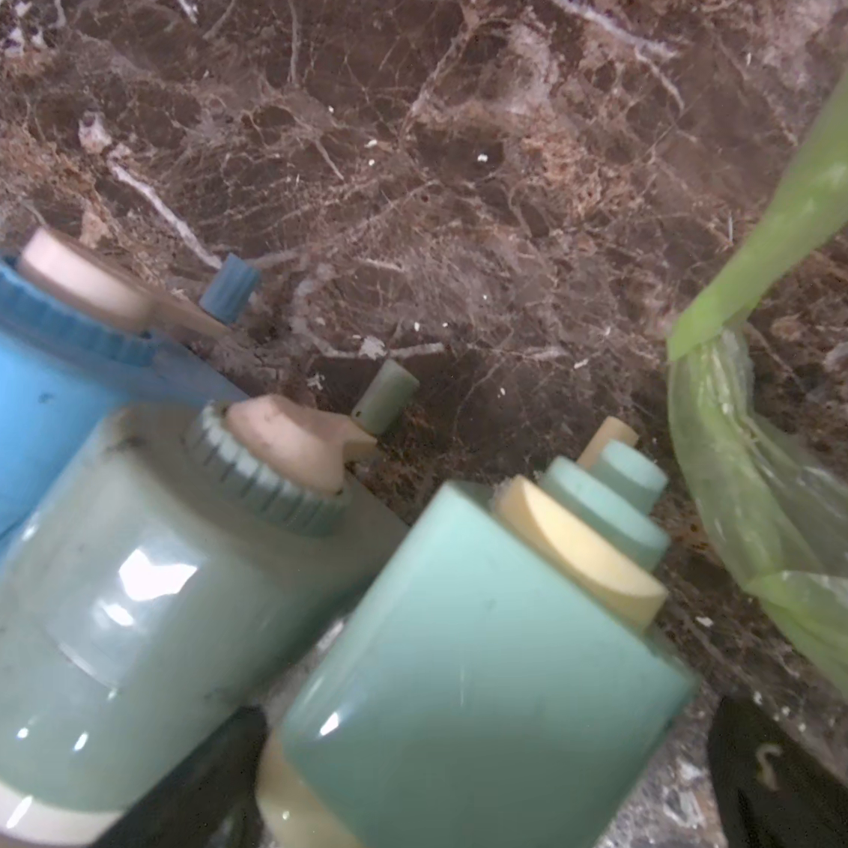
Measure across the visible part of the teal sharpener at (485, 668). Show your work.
True size: about 5.1 cm
Opposite edges: (368, 592), (643, 771)
Apparent size = sqrt((643 - 368)^2 + (771 - 592)^2) = 328 px
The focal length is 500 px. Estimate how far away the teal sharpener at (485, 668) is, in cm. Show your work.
Distance from the camera = focal length * true size / apparent size = 500 * 5.1 / 328 = 7.8 cm
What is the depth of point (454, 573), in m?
0.081
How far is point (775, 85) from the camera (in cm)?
16.0
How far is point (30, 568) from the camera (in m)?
0.082
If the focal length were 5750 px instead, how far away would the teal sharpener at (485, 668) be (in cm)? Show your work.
Distance from the camera = focal length * true size / apparent size = 5750 * 5.1 / 328 = 89.4 cm
